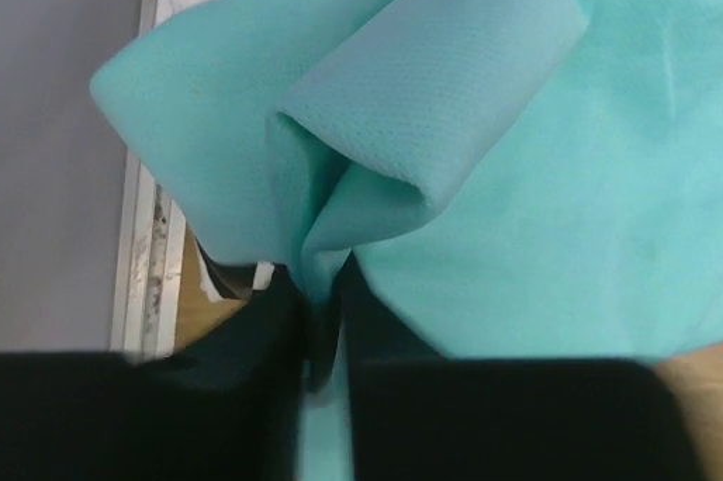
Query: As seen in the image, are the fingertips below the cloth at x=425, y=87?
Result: yes
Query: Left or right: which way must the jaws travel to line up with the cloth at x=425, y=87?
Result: right
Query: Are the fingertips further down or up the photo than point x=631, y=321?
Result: up
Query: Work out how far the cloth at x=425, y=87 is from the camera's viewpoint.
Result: 110 mm
